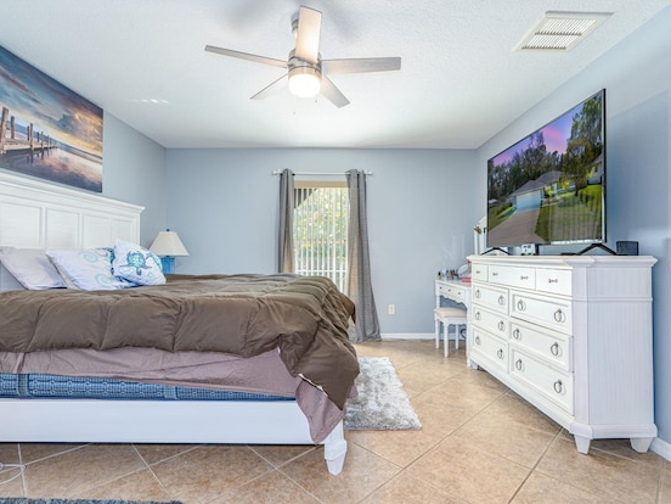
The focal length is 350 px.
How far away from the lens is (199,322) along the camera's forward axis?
151cm

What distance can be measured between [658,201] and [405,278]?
108 inches

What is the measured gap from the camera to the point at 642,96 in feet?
6.60

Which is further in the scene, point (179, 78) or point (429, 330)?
point (429, 330)

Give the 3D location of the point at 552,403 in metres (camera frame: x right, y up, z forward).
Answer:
(1.23, -0.86, 1.98)

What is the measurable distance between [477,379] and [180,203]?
12.8ft

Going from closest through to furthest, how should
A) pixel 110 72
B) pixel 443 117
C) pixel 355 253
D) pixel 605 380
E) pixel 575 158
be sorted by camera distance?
1. pixel 605 380
2. pixel 575 158
3. pixel 110 72
4. pixel 443 117
5. pixel 355 253

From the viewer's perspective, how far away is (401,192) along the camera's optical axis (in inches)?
175

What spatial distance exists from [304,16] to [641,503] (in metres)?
2.60

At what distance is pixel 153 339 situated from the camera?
59.0 inches

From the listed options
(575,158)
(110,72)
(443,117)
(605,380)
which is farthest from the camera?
(443,117)

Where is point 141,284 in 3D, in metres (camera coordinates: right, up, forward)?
(-1.39, -0.23, 2.47)

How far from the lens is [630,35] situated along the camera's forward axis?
211 centimetres

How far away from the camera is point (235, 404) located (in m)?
1.60

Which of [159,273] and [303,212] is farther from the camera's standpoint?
[303,212]

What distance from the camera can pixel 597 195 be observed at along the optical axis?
1952 mm

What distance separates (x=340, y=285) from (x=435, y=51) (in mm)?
2936

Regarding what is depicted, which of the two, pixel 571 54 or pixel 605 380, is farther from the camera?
pixel 571 54

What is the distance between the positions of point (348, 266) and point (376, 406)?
2239 mm

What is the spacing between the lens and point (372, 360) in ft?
11.0

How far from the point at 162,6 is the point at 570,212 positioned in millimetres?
2669

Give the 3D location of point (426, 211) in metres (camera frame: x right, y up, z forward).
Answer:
(1.16, 0.52, 4.44)

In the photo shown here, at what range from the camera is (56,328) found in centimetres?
152
